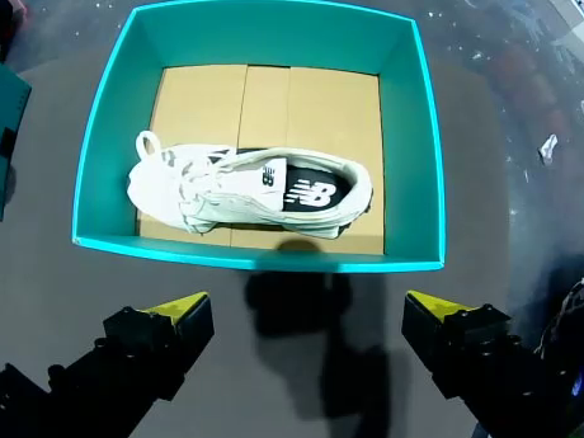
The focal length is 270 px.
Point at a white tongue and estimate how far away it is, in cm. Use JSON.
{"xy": [264, 182], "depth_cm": 25.4}
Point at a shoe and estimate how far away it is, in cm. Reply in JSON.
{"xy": [193, 187], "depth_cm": 25.9}
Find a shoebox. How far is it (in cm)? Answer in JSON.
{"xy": [244, 73], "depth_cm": 37.3}
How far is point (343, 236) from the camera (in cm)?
35.8
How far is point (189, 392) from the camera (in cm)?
30.0
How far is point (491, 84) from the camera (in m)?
0.448
